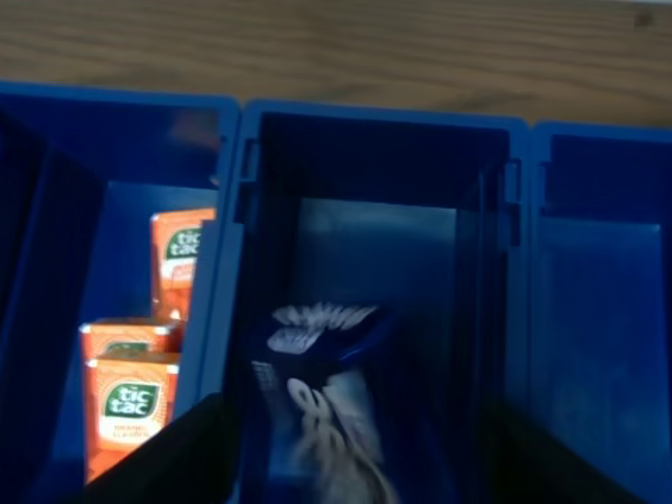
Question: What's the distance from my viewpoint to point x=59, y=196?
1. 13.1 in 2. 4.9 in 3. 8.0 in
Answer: 3

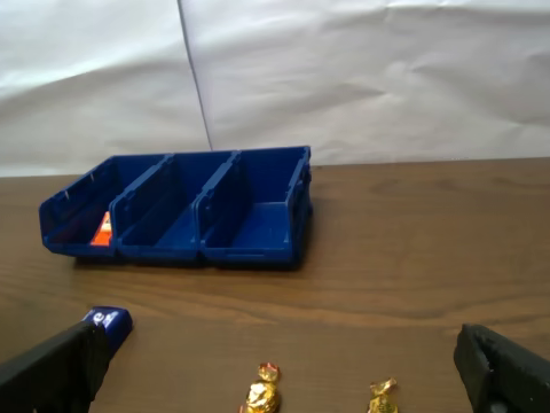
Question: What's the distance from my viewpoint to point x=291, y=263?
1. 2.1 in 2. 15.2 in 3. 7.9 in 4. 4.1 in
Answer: 2

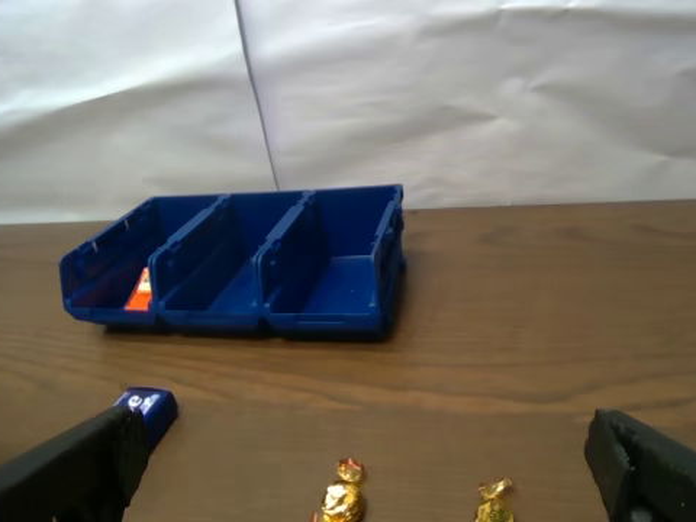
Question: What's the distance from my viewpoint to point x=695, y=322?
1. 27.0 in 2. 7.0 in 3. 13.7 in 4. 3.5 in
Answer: 3

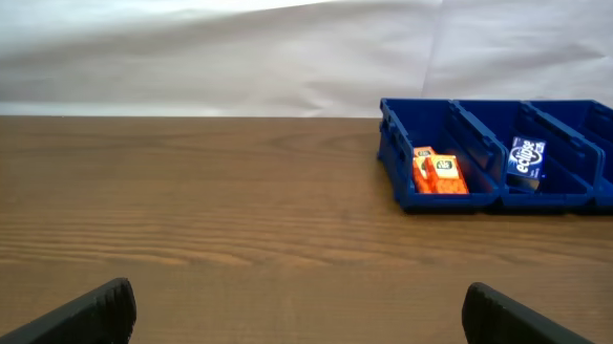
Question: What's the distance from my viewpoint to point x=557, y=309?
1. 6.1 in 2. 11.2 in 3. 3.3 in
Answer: 2

